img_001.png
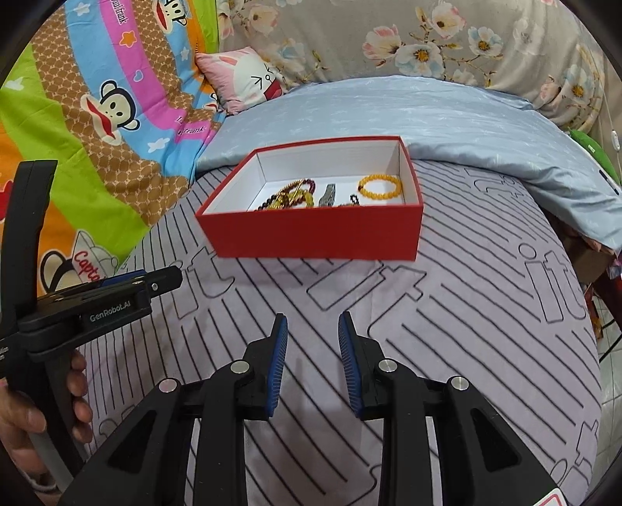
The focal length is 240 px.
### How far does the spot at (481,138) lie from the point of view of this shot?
346 millimetres

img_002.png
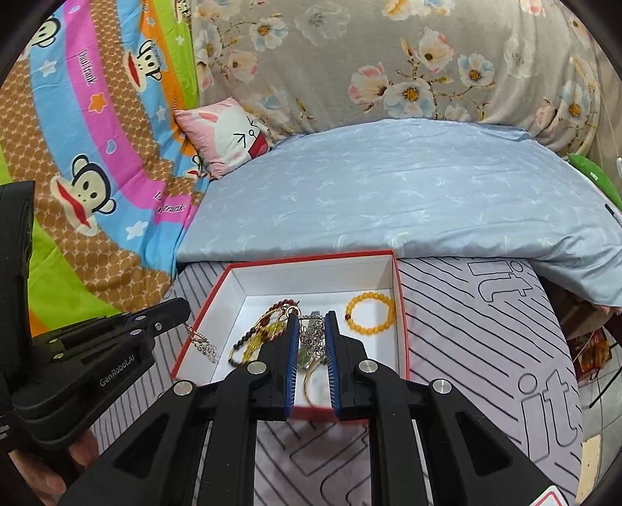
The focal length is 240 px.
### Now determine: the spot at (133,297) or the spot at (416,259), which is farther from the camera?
The spot at (133,297)

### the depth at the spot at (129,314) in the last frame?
125 millimetres

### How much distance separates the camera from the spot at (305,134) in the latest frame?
1000 millimetres

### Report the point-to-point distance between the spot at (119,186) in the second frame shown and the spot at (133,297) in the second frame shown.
311 millimetres

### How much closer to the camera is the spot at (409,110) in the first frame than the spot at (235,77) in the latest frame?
326 millimetres

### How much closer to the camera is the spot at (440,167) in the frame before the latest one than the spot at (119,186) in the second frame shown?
136 millimetres

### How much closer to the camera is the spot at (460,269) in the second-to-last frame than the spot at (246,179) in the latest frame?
521 millimetres

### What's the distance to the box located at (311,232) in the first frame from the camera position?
221 millimetres

